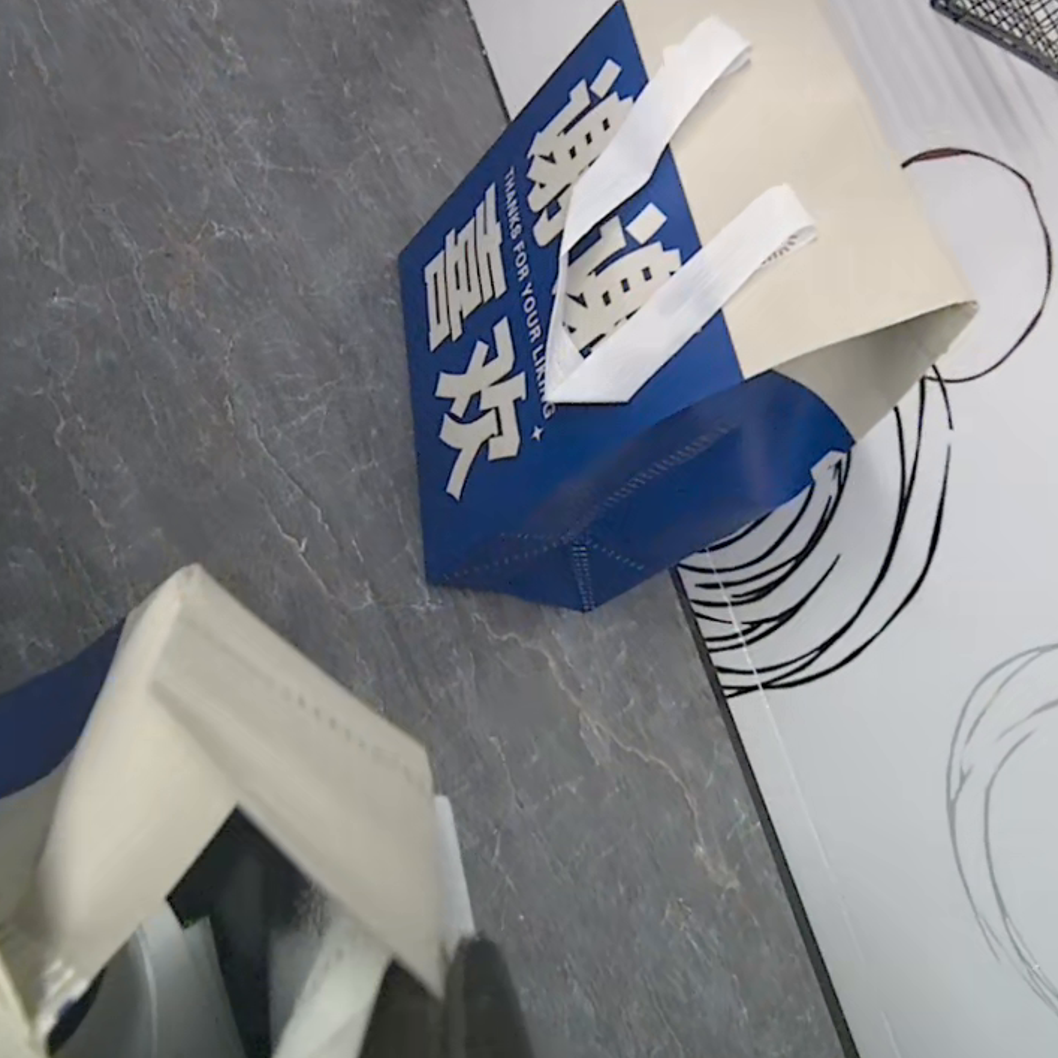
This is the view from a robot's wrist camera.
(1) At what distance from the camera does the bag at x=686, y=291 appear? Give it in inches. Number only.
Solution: 15.8
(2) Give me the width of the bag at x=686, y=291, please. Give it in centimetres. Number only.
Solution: 25.1
